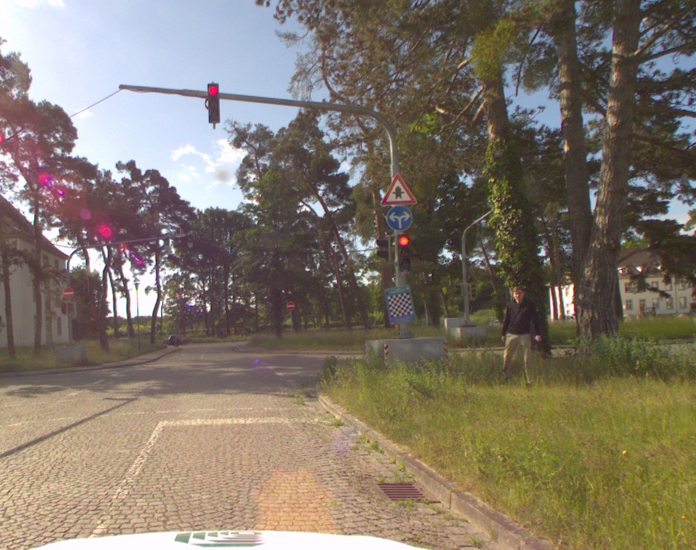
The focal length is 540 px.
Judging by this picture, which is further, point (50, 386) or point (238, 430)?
point (50, 386)

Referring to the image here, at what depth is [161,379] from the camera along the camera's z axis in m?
16.7

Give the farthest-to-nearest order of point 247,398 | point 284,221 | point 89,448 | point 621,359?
1. point 284,221
2. point 247,398
3. point 621,359
4. point 89,448

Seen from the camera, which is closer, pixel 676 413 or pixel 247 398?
pixel 676 413

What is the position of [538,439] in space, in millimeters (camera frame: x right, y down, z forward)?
(1705, 1544, 5572)

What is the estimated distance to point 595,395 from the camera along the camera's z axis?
765cm

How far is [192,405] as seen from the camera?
10359 millimetres

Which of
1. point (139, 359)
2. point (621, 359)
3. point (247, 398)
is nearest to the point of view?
point (621, 359)

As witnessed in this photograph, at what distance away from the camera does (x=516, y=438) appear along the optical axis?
5740 millimetres

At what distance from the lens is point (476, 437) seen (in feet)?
20.8

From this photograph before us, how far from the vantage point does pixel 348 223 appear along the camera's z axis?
41.7 meters

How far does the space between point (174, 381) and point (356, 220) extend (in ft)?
73.8

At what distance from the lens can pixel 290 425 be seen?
831 cm

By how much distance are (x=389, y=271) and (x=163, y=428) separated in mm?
30723

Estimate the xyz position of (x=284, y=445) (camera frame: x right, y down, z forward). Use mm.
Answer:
(-853, 2228, 6986)

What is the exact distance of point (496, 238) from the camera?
14707mm

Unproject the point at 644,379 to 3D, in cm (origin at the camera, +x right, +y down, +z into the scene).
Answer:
(429, 161, 945)

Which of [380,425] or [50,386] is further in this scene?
[50,386]

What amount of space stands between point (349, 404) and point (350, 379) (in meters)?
0.72

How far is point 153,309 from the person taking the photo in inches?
2197

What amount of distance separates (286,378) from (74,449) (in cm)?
997

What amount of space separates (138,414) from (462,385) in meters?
5.87

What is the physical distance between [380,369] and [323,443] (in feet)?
13.3
